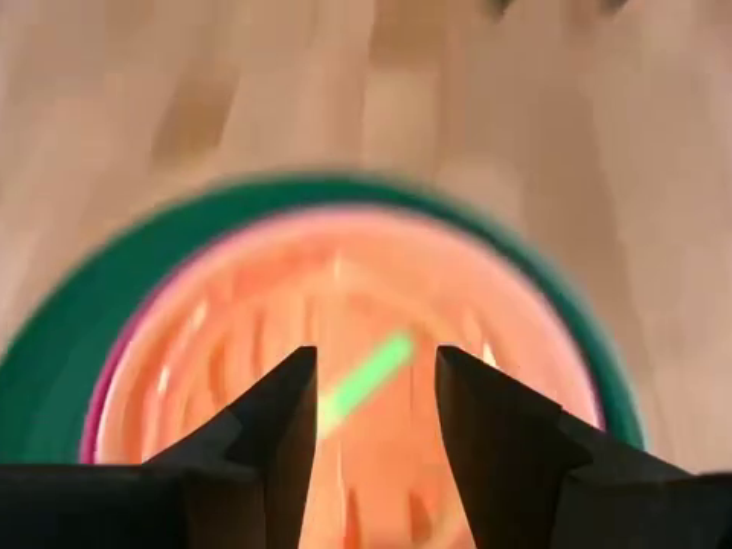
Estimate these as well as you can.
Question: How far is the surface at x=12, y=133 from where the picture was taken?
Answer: About 33.9 centimetres.

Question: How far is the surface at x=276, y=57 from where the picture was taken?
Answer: About 37.5 centimetres.

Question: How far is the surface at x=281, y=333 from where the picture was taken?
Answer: About 21.9 centimetres.

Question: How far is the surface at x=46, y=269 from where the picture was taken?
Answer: About 27.1 centimetres.

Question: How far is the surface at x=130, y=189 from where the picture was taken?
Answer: About 30.4 centimetres.

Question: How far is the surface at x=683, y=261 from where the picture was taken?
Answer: About 26.3 centimetres.

